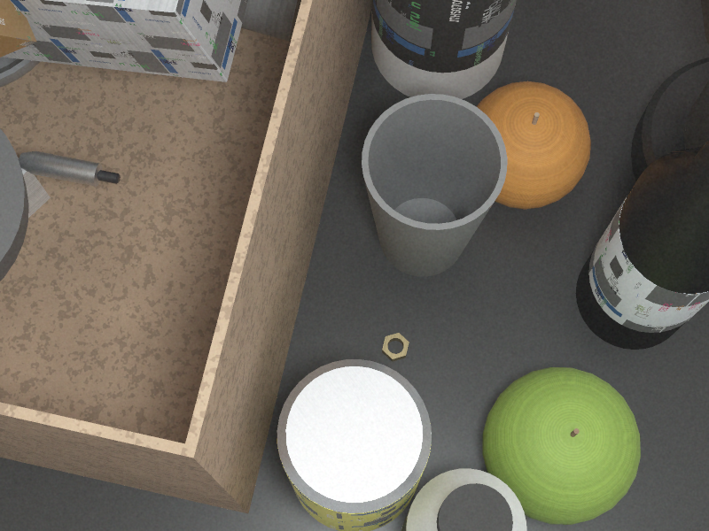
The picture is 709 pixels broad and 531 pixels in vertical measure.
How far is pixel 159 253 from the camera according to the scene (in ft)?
2.198

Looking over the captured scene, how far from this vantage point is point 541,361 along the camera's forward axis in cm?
65.6

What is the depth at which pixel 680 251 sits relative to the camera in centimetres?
51.4

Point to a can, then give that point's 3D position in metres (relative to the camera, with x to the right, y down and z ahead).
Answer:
[354,443], at (0.000, 0.075, 0.522)

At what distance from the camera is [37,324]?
2.162 ft

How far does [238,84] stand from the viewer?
69.8 centimetres

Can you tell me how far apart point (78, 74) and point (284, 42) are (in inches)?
4.66

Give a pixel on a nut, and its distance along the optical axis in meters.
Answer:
(395, 338), 0.654 meters

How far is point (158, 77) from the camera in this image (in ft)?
2.294

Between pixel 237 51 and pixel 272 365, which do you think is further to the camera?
pixel 237 51

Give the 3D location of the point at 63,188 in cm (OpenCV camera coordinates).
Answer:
(-16.0, -4.2, 68.0)

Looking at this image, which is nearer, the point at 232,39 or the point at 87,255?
the point at 232,39

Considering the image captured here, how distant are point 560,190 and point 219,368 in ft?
0.875

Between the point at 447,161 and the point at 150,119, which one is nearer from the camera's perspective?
the point at 447,161

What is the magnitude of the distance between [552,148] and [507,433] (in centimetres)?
14.8

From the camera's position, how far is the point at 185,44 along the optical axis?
546mm

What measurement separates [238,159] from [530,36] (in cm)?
18.2

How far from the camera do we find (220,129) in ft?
2.264

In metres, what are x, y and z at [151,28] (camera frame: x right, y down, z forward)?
(-0.088, -0.103, 0.536)
